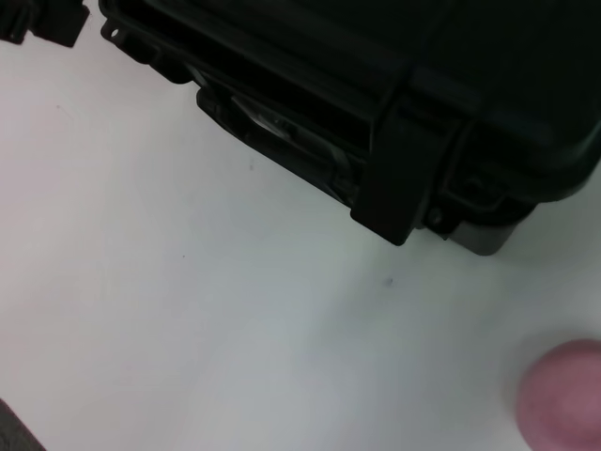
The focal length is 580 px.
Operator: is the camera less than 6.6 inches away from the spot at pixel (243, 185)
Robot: No
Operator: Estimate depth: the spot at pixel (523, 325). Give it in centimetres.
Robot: 31 centimetres
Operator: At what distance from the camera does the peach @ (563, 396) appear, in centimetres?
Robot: 28 centimetres
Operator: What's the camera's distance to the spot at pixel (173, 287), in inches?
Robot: 15 inches
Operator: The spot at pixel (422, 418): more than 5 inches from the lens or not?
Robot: Yes
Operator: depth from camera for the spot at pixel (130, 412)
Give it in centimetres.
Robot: 36 centimetres
